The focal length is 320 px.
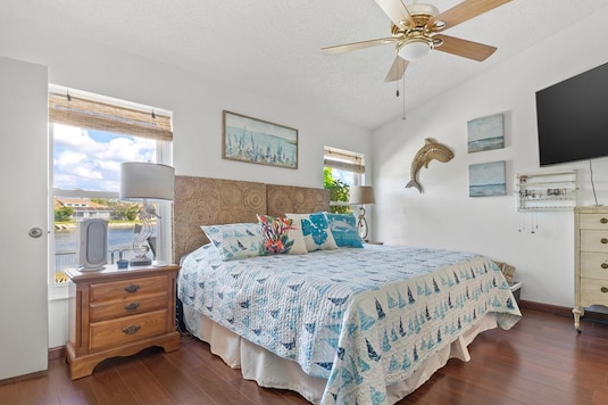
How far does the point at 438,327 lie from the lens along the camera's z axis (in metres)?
1.87

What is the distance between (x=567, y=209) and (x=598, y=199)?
262 millimetres

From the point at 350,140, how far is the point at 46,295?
3.86 m

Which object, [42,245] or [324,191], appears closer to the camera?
[42,245]

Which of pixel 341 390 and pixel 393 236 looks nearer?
pixel 341 390

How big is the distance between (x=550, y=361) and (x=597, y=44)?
2.98 m

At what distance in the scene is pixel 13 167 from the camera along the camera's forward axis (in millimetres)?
2133

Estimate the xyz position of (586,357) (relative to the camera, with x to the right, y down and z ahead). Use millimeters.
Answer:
(2047, 1121, 2116)

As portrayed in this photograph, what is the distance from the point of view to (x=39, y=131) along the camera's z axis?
7.25 feet

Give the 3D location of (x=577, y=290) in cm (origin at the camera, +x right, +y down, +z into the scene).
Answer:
(241, 77, 260)

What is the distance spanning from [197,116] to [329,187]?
2.05m

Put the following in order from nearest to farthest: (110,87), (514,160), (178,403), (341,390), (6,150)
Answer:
(341,390)
(178,403)
(6,150)
(110,87)
(514,160)

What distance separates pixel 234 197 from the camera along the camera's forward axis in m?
3.40

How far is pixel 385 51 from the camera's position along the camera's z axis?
125 inches

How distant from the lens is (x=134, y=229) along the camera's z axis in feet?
8.49

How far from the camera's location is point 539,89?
3.31m

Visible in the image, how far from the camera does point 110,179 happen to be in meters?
2.82

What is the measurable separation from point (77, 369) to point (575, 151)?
14.1 feet

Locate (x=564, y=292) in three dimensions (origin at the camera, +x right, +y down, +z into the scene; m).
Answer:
(2.70, 0.94, 3.07)

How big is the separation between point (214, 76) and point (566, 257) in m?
4.05

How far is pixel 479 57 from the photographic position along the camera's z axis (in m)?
2.16

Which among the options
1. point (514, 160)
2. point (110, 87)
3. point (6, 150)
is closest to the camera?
point (6, 150)

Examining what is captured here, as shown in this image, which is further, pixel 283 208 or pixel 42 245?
pixel 283 208
